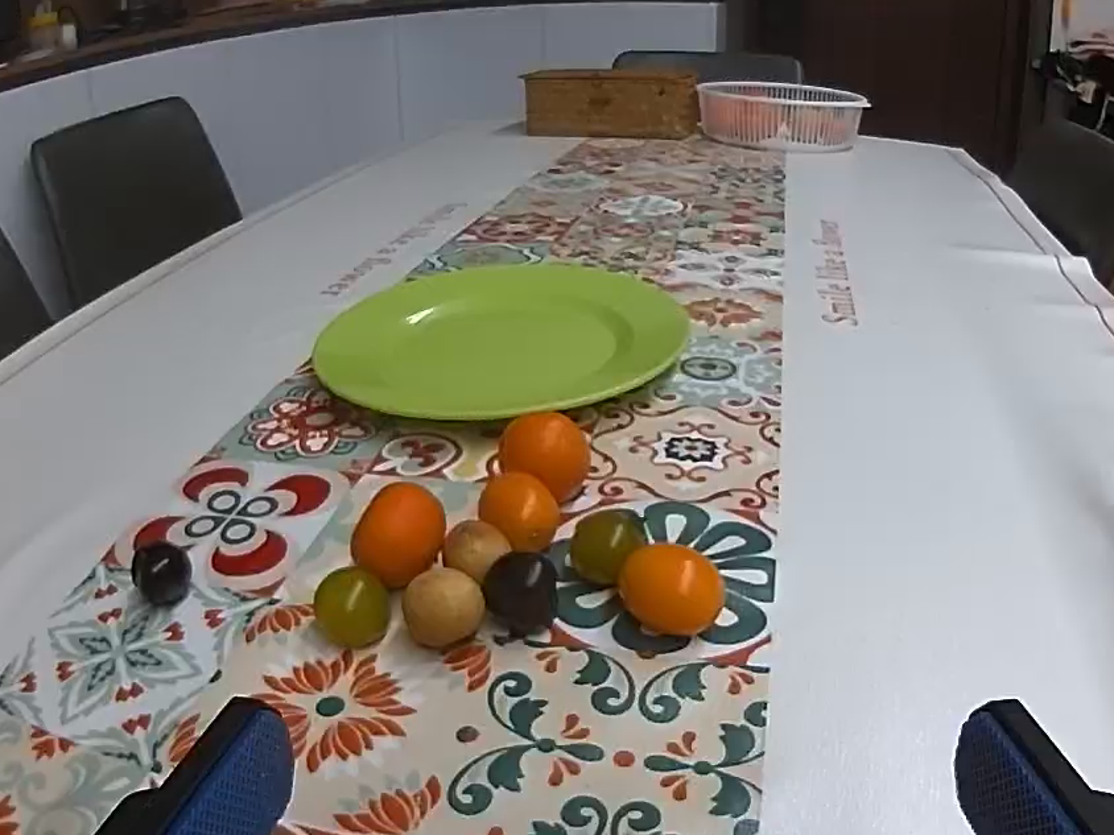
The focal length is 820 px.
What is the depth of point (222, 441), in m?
0.404
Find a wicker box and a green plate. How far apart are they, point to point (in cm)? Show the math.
Wicker box: pixel (564, 103), depth ≈ 115.5 cm
Green plate: pixel (543, 335), depth ≈ 49.7 cm
Difference in the image plane ≈ 46.9 cm
Depth difference = 115.5 − 49.7 = 65.8 cm
Straight-line distance = √(difference in the image plane² + depth difference²) = √(46.9² + 65.8²) = 80.8 cm
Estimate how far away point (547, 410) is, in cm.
38.2
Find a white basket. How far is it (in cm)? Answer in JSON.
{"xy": [755, 115], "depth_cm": 108.9}
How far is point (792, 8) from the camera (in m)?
2.209
